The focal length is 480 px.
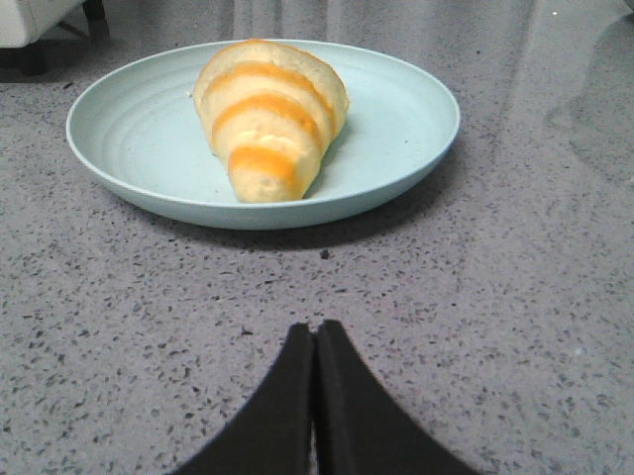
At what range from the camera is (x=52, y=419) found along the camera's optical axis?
143mm

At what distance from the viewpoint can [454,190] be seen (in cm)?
24.1

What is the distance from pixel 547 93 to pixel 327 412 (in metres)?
0.324

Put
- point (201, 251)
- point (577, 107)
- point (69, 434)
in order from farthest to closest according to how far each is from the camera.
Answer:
1. point (577, 107)
2. point (201, 251)
3. point (69, 434)

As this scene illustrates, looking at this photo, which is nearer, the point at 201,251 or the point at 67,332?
the point at 67,332

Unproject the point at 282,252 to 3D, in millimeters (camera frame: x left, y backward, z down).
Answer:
(16, -203, 11)

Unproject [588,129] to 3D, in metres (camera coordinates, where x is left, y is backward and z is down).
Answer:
(-0.162, -0.295, -0.059)

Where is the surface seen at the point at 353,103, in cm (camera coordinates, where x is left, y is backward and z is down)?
(-2.1, -31.0, -7.9)

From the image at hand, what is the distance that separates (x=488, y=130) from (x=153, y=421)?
0.242 meters

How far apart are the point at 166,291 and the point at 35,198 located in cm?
9.8

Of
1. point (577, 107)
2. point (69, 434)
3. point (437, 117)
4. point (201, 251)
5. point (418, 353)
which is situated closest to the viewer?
point (69, 434)

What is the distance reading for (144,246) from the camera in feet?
0.671

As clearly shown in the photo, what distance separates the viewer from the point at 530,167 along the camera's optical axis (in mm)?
259

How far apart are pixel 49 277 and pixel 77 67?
23.7 cm

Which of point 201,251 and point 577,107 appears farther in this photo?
point 577,107

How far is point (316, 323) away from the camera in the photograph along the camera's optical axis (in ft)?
0.568

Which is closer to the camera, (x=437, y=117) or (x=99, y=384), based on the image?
(x=99, y=384)

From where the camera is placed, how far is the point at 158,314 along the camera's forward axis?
0.175 meters

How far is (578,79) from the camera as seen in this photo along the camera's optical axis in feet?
1.175

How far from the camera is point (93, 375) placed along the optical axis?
155mm

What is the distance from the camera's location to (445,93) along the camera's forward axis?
0.269m

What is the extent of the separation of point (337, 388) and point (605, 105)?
32.1 cm

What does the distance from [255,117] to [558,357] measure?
156 millimetres
